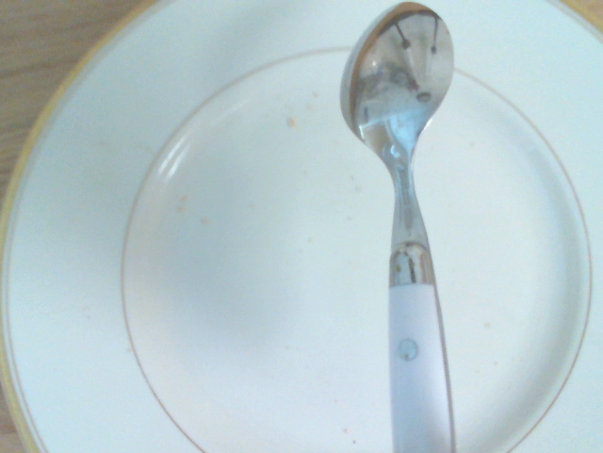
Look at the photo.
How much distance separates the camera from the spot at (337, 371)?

Around 8.6 inches

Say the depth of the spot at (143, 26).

Around 8.2 inches

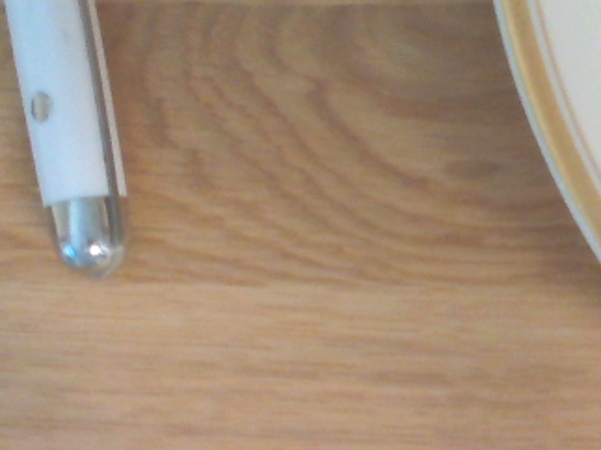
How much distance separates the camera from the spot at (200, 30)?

Around 8.1 inches

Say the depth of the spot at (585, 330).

Around 7.7 inches

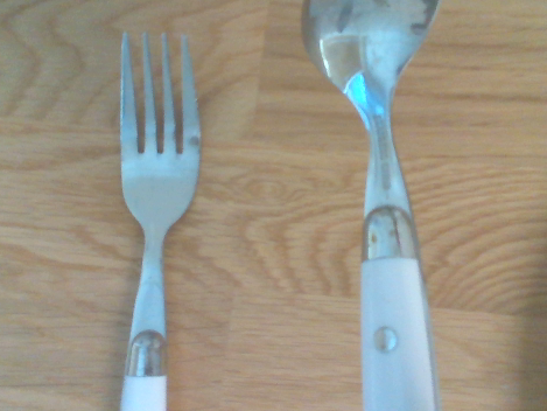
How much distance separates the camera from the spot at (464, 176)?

Around 9.7 inches

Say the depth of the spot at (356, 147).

Around 9.8 inches

